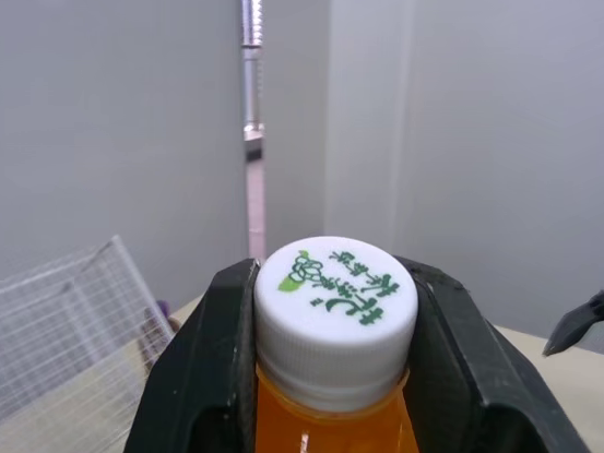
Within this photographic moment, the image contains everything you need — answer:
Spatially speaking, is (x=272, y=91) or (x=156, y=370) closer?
(x=156, y=370)

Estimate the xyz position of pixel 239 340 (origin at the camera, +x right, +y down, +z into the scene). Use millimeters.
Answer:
(-10, 17, 66)

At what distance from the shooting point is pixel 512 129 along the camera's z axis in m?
0.88

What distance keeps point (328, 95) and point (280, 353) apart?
88.8cm

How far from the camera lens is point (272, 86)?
3.202 feet

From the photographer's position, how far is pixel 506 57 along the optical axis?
850 millimetres

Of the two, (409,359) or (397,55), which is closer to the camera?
(409,359)

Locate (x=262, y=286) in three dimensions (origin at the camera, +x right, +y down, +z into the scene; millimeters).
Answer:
(-7, 11, 80)

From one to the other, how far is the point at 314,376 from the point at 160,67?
0.86m

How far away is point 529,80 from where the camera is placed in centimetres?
84.7

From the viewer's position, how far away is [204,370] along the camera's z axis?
0.199 ft

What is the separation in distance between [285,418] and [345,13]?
0.90 metres

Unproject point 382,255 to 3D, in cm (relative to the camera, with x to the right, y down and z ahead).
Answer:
(1.6, 0.6, 8.7)

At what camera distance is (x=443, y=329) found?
7.0 cm

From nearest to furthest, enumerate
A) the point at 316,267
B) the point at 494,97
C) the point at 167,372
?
the point at 167,372
the point at 316,267
the point at 494,97

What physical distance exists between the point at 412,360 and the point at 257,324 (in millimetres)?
29

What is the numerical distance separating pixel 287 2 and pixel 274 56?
0.362 feet

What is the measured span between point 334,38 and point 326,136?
198 mm

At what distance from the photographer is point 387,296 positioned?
7.8 cm

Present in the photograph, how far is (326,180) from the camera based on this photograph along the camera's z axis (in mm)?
972

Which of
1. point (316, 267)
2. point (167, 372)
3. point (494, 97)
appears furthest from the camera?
point (494, 97)

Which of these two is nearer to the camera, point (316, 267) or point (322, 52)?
point (316, 267)

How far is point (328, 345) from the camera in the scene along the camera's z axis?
0.229 feet
